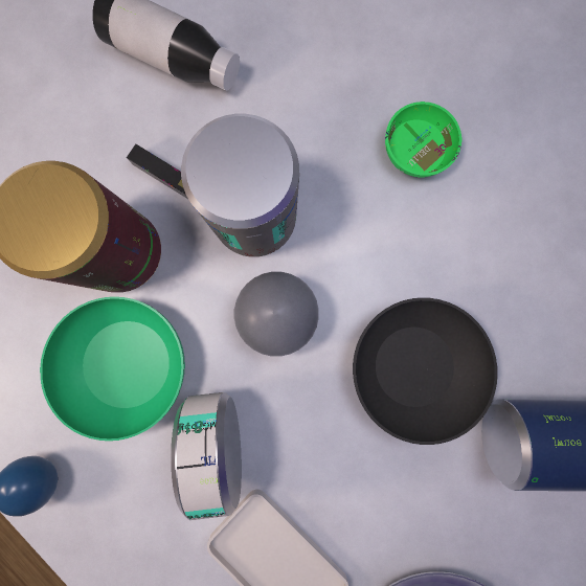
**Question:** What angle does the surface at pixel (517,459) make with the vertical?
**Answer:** 2 degrees

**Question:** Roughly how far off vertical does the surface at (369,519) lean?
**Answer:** 90 degrees

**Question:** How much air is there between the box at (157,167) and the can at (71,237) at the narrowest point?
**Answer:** 3 cm

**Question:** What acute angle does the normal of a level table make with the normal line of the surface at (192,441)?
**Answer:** 27 degrees

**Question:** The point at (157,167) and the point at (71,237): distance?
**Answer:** 12 cm

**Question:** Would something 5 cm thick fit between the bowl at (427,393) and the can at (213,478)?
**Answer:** Yes

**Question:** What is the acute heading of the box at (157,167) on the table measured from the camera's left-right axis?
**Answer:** 32 degrees

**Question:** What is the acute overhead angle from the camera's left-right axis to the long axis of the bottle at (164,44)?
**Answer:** 26 degrees

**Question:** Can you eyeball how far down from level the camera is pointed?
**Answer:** 85 degrees

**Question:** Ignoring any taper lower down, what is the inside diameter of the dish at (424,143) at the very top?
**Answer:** 6 cm

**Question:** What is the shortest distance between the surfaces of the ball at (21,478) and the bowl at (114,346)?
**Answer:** 4 cm

